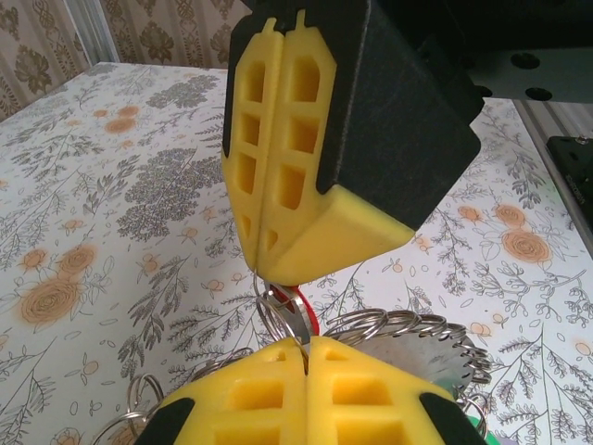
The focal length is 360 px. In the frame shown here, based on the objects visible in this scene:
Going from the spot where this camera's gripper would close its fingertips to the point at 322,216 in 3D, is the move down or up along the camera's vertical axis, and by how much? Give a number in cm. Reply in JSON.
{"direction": "up", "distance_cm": 3.6}

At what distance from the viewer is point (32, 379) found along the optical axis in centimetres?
23.7

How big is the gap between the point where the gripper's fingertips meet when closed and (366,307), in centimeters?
19.0

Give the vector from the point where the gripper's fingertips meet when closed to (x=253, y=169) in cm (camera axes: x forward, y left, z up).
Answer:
(0.9, 1.5, 5.0)

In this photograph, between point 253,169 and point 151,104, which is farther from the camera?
point 151,104

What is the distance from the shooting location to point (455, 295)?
0.921 ft

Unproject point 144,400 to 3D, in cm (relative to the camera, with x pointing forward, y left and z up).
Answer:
(22.7, 9.9, -11.2)

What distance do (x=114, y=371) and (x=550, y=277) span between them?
33.9 cm

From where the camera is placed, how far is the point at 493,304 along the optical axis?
0.901ft

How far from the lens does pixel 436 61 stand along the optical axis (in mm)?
86

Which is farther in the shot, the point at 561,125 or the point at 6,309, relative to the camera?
the point at 561,125

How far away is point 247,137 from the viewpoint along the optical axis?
100 millimetres

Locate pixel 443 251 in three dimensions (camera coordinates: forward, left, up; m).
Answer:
(0.314, -0.125, -0.025)

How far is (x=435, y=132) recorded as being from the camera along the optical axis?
86mm

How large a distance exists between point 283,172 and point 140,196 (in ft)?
1.086

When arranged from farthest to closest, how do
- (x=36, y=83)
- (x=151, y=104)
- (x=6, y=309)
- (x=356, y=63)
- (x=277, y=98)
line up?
(x=36, y=83), (x=151, y=104), (x=6, y=309), (x=277, y=98), (x=356, y=63)

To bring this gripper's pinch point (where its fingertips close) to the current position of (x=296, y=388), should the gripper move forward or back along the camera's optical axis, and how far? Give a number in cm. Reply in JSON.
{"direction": "back", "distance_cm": 2.7}

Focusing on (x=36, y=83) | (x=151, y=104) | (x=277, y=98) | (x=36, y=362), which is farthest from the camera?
(x=36, y=83)

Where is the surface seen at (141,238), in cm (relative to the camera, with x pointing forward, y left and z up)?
(33.0, 14.5, -1.4)

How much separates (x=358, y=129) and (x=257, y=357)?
5.3 centimetres

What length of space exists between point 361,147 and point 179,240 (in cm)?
28.4

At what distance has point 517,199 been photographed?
36.3cm

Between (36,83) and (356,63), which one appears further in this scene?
(36,83)

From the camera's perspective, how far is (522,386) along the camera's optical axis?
0.230 m

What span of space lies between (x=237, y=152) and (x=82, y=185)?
0.362 meters

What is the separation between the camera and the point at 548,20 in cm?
7.5

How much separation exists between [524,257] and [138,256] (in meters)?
0.335
